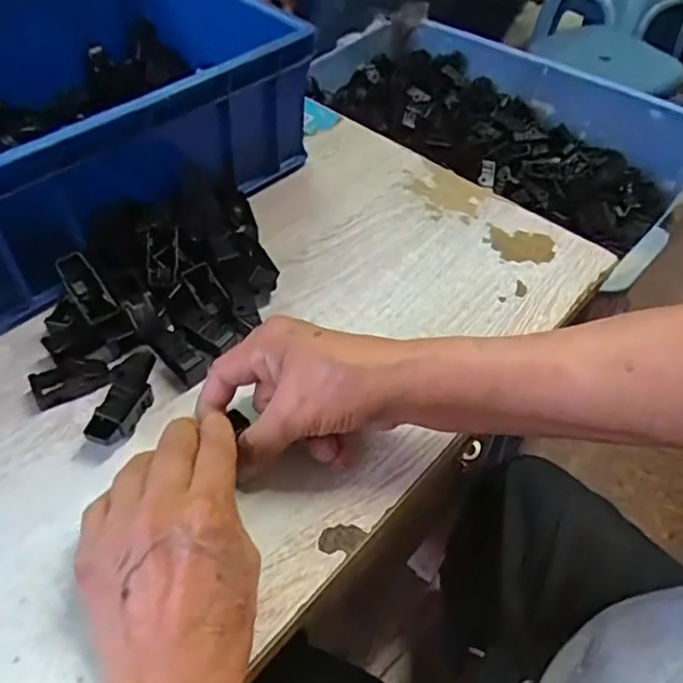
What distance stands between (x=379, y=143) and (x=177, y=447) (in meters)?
0.397

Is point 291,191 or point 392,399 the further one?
point 291,191

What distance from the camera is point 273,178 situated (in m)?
0.540

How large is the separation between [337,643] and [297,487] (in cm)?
84.8

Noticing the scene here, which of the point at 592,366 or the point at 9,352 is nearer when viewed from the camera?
the point at 592,366

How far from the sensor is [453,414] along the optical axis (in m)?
0.349

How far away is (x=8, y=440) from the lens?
39.8cm

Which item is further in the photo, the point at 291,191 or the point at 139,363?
the point at 291,191

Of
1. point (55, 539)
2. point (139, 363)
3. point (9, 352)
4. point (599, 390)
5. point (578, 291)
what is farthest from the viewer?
point (578, 291)

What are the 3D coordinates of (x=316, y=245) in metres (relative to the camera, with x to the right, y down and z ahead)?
(-0.021, -0.080, 0.519)

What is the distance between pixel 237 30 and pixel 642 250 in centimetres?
43.2

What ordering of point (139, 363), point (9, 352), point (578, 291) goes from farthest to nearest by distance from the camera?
1. point (578, 291)
2. point (9, 352)
3. point (139, 363)

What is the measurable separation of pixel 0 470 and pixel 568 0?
178.5cm

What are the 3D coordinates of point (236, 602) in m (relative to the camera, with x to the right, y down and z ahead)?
(-0.050, 0.125, 0.297)

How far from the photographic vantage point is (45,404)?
411 mm

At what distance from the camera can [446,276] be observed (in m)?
0.510

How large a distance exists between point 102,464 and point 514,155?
0.638 metres

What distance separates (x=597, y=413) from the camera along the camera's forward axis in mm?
327

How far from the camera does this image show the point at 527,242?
53.5 cm

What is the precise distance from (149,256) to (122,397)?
11.6cm

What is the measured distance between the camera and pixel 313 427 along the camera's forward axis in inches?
13.82

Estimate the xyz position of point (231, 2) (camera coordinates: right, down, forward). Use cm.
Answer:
(-9.4, -29.1, 53.3)

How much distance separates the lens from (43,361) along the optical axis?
0.436m
